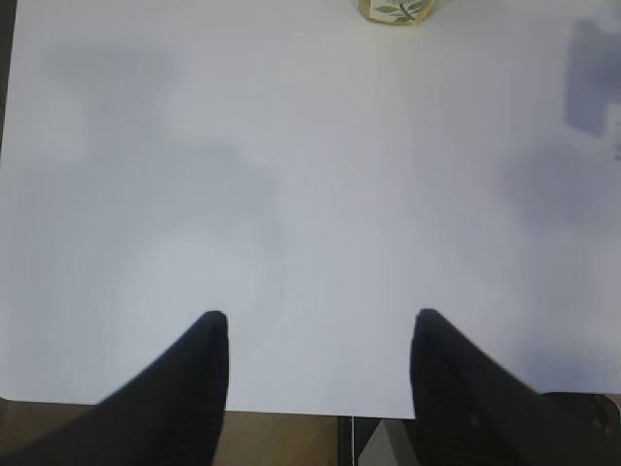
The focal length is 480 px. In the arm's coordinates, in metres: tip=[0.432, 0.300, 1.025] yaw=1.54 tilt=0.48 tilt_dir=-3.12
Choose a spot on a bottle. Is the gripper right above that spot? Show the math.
Bottle: pixel (408, 16)
Spot straight below the gripper: (322, 293)
Gap right in the image ~ 0.066 m
Gap up in the image ~ 0.219 m
Image right, in the arm's axes = (cos(yaw), sin(yaw)) = (cos(1.54), sin(1.54)) = (0.031, 1.000)
Image up, in the arm's axes = (-sin(yaw), cos(yaw)) = (-1.000, 0.031)
Move = gap right * image right + gap up * image up = 0.066 * (0.031, 1.000) + 0.219 * (-1.000, 0.031) = (-0.217, 0.073) m
Goal = tip + move = (0.432, 0.300) + (-0.217, 0.073) = (0.215, 0.373) m
Distance to move = sqrt((-0.217)**2 + 0.073**2) = 0.229 m
Lined up (within 0.02 m)? 0.229 >= 0.02, so no
